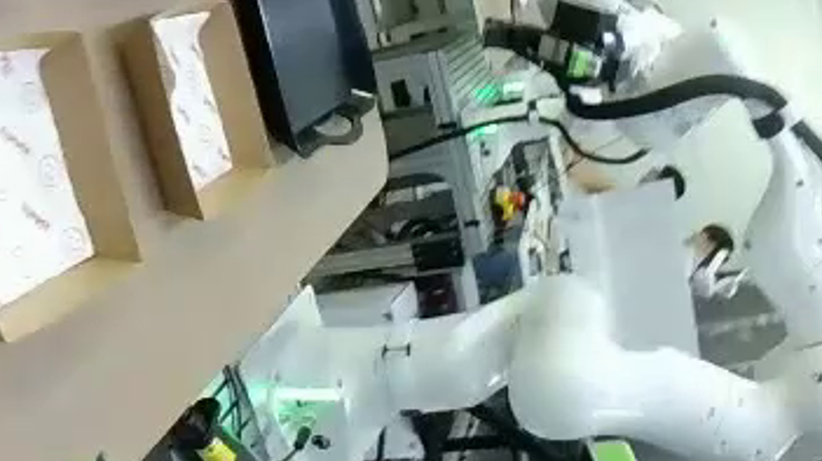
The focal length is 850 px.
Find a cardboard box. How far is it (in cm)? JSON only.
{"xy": [146, 47], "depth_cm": 54.9}
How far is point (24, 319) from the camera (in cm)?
40.2
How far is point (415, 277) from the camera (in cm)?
262.2
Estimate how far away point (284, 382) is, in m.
0.974
